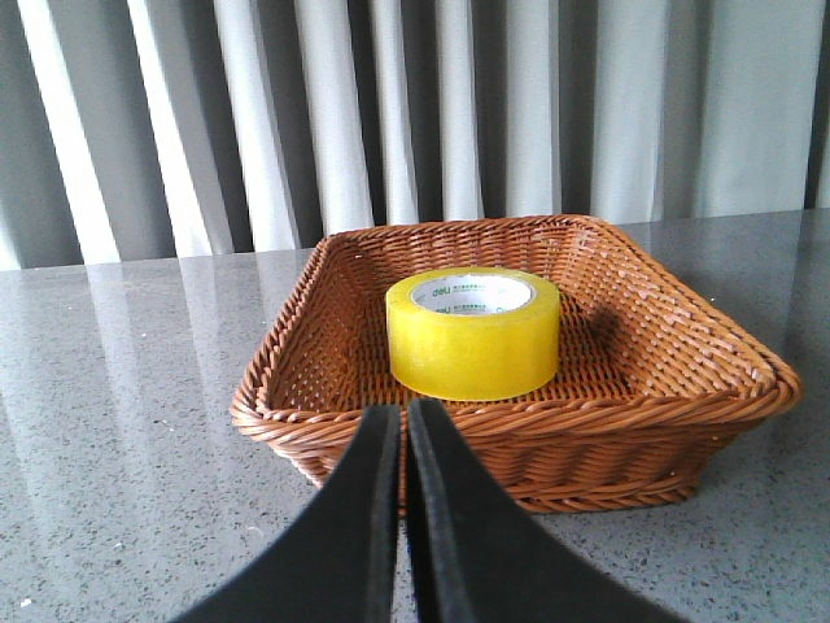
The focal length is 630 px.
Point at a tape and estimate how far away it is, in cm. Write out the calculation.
Pixel: (474, 330)
Edge pixels: (388, 334), (558, 334)
Size in pixels = 558 − 388 = 170 px
Real size ≈ 10.4 cm
Depth = focal length × real size / size in pixels = 630 × 10.4 / 170 = 38.5 cm
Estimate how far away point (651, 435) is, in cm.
26.4
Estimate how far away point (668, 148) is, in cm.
75.6
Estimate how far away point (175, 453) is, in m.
0.369
